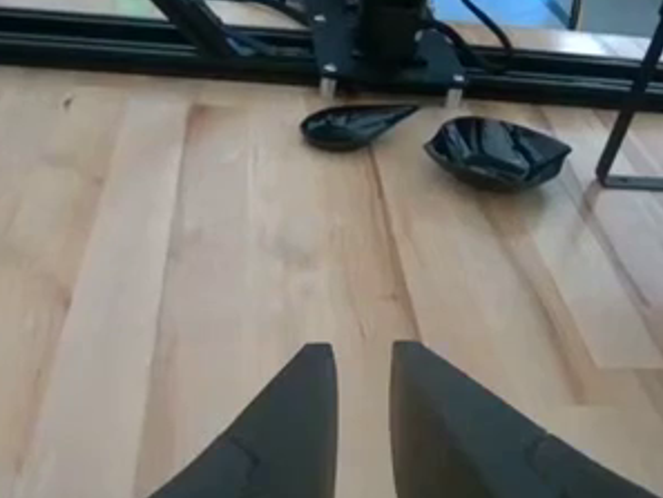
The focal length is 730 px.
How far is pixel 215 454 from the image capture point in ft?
0.225

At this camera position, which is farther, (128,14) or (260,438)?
(128,14)

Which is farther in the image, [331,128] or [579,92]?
[579,92]

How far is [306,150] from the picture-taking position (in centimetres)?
52.9

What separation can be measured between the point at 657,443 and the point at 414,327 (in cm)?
13.0

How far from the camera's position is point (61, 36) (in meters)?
0.594

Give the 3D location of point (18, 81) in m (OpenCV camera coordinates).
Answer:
(-0.245, -0.131, 0.556)

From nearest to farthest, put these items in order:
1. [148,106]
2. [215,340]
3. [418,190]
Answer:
[215,340]
[418,190]
[148,106]

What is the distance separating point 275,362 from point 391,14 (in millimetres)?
339

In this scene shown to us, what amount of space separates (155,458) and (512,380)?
0.182 m

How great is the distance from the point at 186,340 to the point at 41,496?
4.11 inches

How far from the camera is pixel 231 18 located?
690 millimetres

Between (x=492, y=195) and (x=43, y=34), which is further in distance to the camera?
(x=43, y=34)

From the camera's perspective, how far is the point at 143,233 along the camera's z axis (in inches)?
16.86

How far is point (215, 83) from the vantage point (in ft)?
1.950

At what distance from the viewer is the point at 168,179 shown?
0.477 m

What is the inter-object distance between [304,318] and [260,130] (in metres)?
0.200

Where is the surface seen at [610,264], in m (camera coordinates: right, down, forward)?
(0.176, 0.010, 0.468)

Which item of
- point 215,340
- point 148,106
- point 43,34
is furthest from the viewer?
point 43,34

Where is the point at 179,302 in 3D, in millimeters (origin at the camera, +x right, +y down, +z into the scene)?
(-82, 29, 386)

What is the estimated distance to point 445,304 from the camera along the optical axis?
1.358ft

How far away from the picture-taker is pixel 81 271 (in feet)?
1.293

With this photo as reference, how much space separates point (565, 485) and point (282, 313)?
1.078ft
